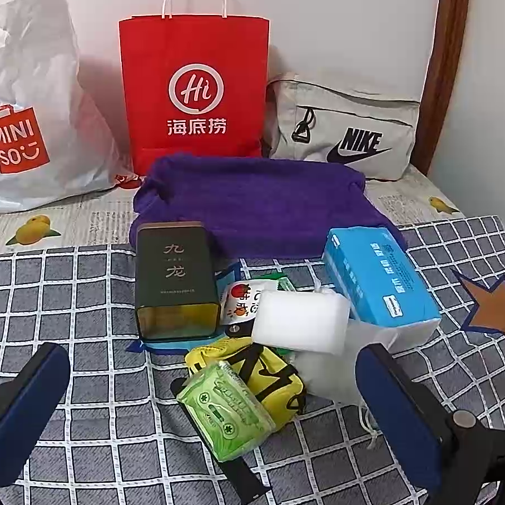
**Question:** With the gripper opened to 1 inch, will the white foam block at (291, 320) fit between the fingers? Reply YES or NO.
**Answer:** NO

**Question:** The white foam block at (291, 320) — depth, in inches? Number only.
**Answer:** 11.2

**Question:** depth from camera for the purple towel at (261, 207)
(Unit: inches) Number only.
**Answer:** 20.6

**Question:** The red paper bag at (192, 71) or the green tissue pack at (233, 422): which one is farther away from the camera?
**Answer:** red paper bag

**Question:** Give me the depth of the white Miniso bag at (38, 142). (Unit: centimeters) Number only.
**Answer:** 41.4

